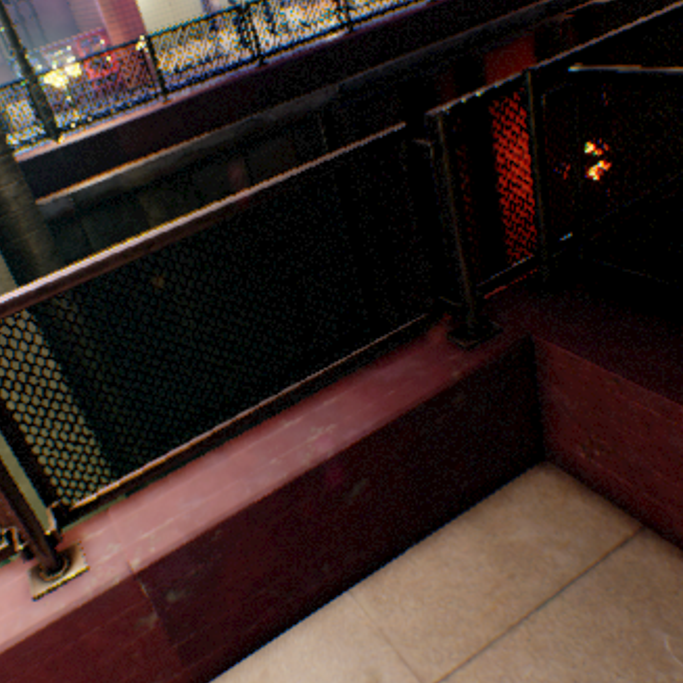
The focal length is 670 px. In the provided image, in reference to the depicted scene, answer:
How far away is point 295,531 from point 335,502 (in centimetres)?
25

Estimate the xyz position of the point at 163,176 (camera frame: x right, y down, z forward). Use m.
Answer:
(-3.53, -3.27, 12.70)

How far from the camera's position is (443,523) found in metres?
4.06

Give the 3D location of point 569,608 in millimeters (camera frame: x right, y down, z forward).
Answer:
(1095, 1300, 3498)

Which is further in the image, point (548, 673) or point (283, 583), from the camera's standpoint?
point (283, 583)

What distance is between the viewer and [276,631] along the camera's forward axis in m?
3.65

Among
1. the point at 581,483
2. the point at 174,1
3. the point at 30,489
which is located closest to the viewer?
the point at 581,483

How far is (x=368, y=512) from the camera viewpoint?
12.1ft

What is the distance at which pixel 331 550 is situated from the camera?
3.63 meters

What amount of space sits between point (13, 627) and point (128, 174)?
1081 centimetres

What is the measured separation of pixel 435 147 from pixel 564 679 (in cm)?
253

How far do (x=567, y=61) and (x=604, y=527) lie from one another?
2564 millimetres

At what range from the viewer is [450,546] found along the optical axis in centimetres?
393

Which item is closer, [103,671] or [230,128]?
[103,671]

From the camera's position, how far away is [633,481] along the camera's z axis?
3706mm

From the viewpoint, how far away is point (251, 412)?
352 centimetres

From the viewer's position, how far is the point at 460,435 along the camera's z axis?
384 centimetres

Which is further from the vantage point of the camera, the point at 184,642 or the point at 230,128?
the point at 230,128

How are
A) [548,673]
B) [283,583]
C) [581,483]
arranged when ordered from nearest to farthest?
[548,673], [283,583], [581,483]

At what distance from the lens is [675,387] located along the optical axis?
10.6 ft

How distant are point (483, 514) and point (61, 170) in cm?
1087

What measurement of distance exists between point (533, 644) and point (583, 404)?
1225mm

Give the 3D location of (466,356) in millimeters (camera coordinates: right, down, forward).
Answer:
(670, 68, 3784)
